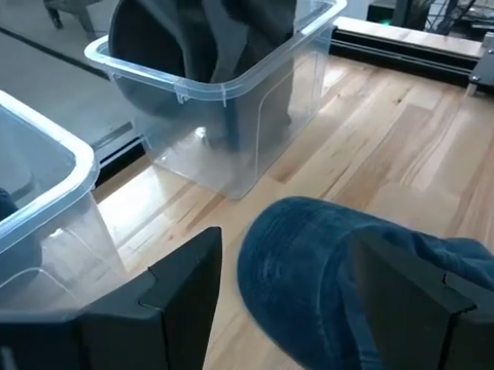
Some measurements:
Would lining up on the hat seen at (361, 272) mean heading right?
yes
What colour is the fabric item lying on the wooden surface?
Dark blue
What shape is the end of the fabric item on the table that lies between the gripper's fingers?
It has a rounded, curved edge.
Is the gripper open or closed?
Open
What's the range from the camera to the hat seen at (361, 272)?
9.5 centimeters
